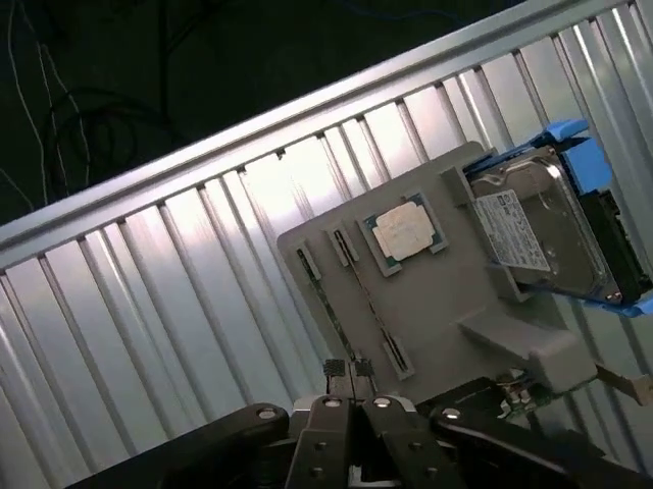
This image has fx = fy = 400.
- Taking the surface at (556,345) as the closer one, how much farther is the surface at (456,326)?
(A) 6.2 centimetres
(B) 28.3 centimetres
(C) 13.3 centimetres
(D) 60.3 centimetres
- (C)
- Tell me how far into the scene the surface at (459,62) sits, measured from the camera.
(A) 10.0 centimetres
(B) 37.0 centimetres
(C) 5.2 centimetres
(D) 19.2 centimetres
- (B)
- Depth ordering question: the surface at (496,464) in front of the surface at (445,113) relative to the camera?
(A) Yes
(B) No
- (A)
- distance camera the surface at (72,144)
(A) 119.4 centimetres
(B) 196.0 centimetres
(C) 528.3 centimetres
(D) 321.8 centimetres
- (A)
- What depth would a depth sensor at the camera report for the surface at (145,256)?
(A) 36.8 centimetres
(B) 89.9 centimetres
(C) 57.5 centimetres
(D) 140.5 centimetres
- (A)
